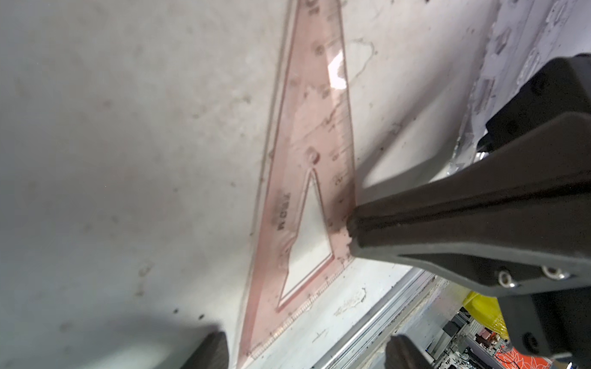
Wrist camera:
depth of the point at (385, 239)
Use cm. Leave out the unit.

9.3

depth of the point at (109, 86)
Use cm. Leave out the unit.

4.5

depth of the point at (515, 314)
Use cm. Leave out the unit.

11.8

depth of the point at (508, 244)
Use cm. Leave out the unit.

8.1

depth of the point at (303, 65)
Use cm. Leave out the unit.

6.5

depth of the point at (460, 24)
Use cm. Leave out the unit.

9.6

